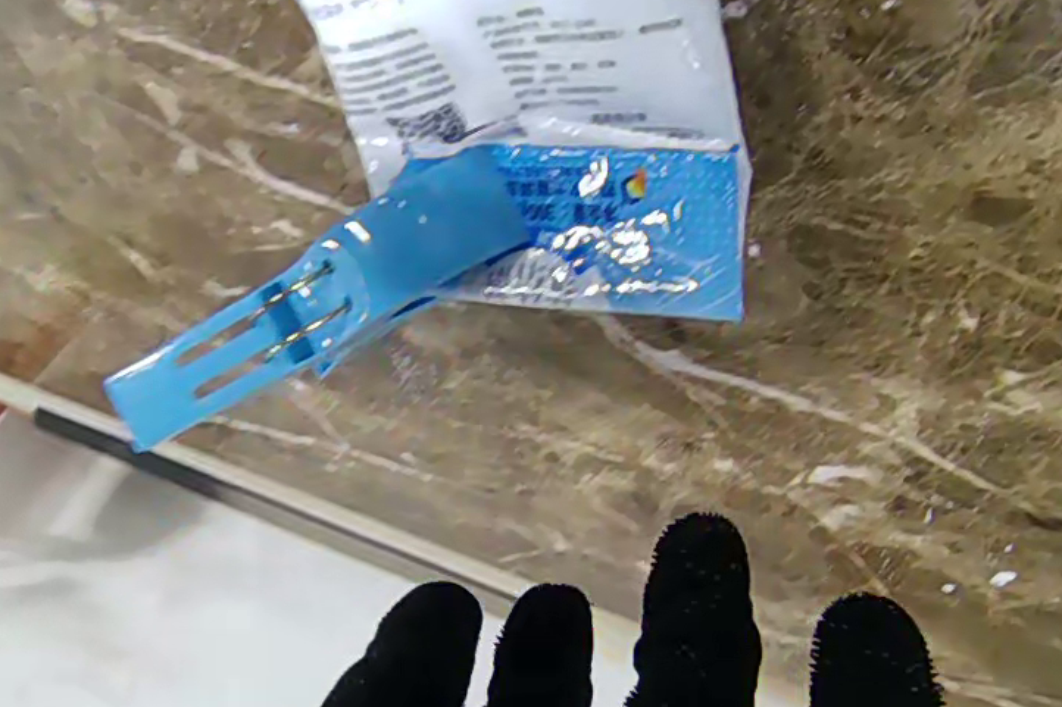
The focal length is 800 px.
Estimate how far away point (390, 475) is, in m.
0.45
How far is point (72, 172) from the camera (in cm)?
34.0
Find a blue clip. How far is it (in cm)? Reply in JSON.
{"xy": [444, 221], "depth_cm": 21.1}
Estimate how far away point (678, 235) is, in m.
0.19
